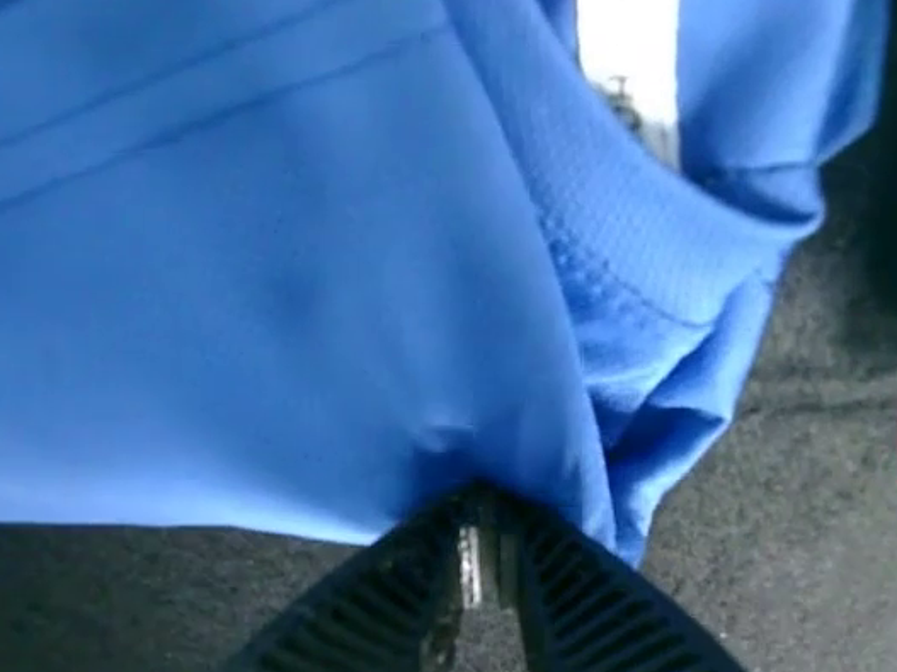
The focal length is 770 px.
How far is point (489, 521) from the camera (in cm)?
12.0
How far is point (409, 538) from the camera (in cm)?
11.3
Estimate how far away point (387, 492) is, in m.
0.132
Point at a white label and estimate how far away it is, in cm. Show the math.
Location: (627, 28)
Edge pixels: (588, 79), (676, 79)
Apparent span = 676 - 588 = 88 px
Actual span ≈ 1.0 cm
Depth = focal length * actual span / apparent span = 770 * 1.0 / 88 = 8.8 cm
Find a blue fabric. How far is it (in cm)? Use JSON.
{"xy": [332, 257], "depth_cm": 11.2}
